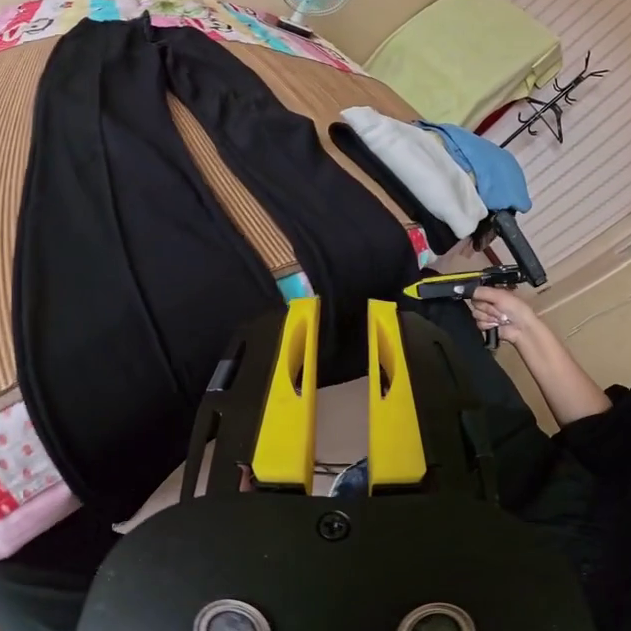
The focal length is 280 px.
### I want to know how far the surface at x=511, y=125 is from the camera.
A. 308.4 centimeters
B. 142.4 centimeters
B

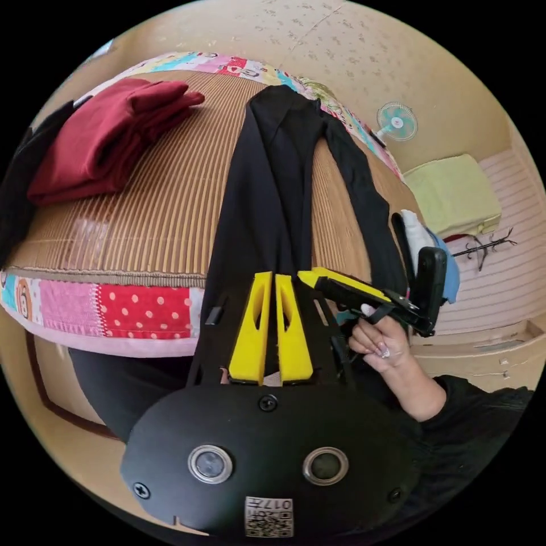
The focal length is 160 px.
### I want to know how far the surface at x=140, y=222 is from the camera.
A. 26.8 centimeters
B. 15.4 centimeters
B

